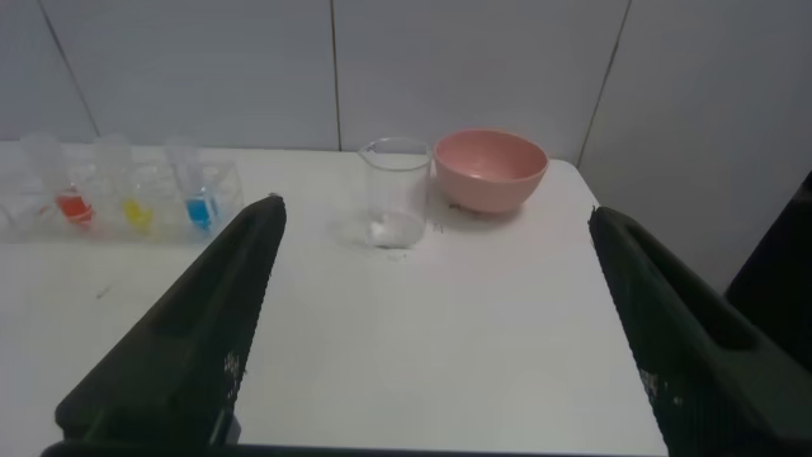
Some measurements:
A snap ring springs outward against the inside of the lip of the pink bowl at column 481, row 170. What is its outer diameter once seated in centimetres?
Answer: 14.3 centimetres.
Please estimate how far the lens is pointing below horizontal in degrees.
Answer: 37 degrees.
